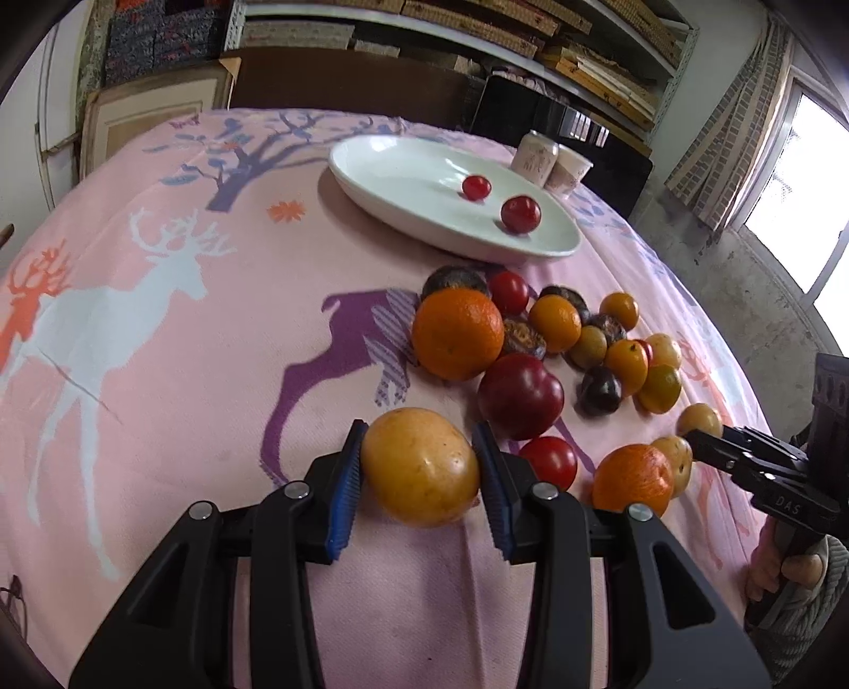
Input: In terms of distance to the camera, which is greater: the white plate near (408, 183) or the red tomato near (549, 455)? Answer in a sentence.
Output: The white plate lies farther out.
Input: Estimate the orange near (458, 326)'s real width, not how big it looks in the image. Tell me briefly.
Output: Around 1.7 inches, I'd say.
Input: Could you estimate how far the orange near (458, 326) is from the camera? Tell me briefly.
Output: Roughly 5.7 inches.
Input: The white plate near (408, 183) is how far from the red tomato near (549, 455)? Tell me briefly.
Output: Looks like 11.5 inches.
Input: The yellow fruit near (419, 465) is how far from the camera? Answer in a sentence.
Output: Its depth is about 3.6 inches.
